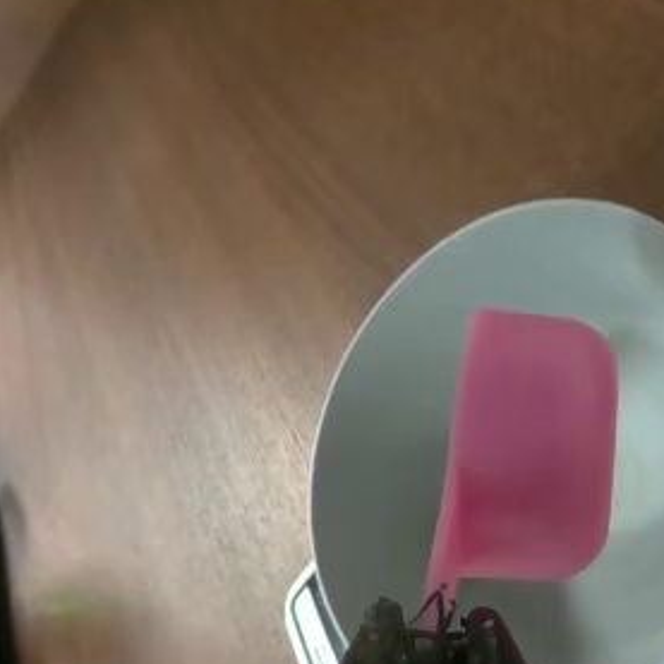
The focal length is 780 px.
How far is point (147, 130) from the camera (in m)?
0.57
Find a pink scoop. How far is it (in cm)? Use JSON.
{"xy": [521, 530], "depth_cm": 13.3}
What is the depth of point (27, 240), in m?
0.67
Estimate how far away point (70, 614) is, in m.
0.43
